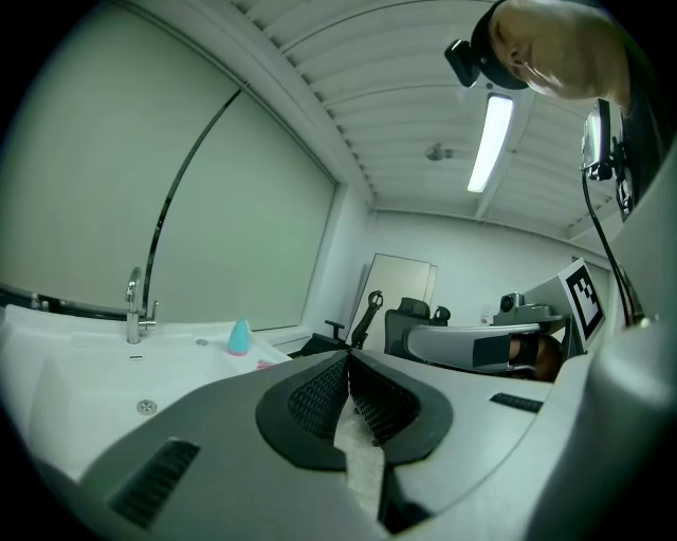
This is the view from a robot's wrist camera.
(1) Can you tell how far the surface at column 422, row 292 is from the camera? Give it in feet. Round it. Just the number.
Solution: 7
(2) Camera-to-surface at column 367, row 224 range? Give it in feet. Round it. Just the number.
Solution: 10
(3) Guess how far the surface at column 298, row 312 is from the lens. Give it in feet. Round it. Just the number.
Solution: 7
